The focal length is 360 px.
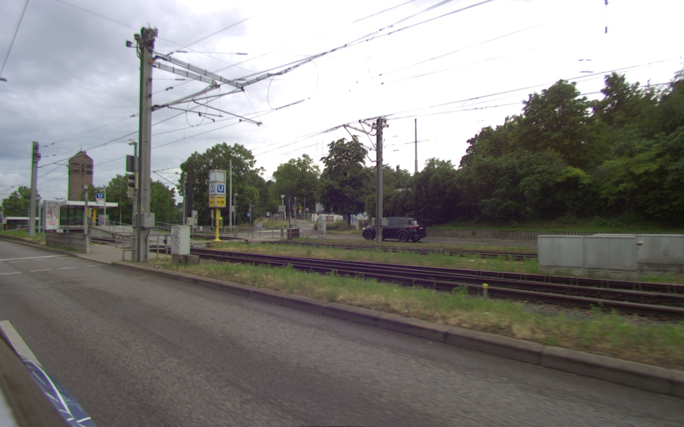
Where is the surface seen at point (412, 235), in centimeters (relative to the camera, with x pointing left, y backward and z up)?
(-519, -2438, -152)

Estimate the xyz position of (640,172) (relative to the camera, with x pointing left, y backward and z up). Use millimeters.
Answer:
(-17867, -20924, 2306)

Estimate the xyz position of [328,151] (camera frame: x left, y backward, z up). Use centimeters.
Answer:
(106, -4801, 798)

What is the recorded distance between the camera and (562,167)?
24689 mm

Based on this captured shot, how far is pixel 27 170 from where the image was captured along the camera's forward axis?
2689 cm

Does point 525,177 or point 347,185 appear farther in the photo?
point 347,185

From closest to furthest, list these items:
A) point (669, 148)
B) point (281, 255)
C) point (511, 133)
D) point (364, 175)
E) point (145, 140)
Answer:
1. point (145, 140)
2. point (281, 255)
3. point (669, 148)
4. point (511, 133)
5. point (364, 175)

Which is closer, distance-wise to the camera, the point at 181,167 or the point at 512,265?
the point at 512,265

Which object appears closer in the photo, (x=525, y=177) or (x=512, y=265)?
(x=512, y=265)

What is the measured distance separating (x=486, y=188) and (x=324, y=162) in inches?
937

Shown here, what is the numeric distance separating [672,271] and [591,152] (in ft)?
81.9

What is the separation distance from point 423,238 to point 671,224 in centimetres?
1518

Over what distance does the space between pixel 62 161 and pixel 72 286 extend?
26.5 meters

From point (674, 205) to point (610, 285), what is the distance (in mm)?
19234

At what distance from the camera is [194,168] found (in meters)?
63.2

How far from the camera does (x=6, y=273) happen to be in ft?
34.0

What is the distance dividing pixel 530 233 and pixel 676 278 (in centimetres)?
1702

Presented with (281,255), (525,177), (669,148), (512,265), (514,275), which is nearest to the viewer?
(514,275)

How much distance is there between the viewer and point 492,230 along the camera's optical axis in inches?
1053

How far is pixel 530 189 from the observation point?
28.9 metres

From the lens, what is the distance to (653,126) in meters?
34.9

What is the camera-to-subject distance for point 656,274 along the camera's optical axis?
9016 mm

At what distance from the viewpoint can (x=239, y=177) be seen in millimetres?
68991
